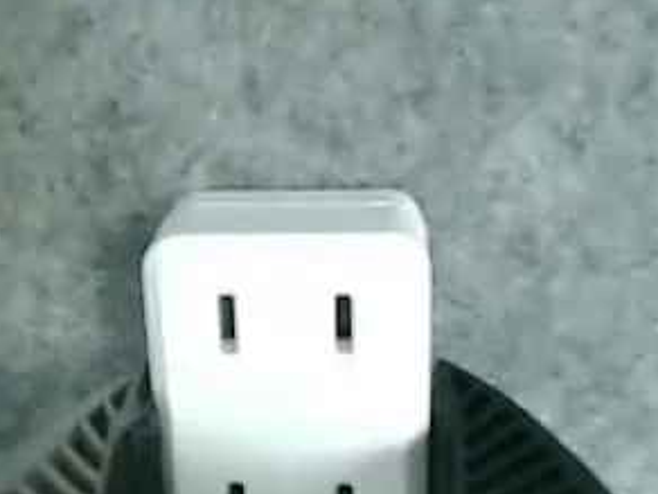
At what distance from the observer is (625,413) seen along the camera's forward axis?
13.5 cm

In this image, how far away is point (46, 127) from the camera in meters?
0.12

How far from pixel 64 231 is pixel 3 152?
0.038 ft

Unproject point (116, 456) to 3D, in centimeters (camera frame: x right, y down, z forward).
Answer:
(-2.2, 2.2, 10.4)

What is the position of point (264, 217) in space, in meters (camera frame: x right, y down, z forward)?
(-0.007, -0.003, 0.108)

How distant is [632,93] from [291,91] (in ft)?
0.13

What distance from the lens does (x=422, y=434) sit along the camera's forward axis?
0.365 ft

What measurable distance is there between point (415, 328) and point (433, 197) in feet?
0.08

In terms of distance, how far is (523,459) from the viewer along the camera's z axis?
10.5 centimetres

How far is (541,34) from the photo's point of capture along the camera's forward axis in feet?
0.39

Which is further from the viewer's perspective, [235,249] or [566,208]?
[566,208]

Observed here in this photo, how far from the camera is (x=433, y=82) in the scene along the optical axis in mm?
120

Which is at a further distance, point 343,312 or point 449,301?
point 449,301

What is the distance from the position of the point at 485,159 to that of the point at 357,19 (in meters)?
0.02

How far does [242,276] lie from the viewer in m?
0.10

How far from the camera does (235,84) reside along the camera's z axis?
11.8cm

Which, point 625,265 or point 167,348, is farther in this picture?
point 625,265

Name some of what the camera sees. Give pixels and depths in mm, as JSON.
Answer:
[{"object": "white socket block", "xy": [289, 330], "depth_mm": 106}]
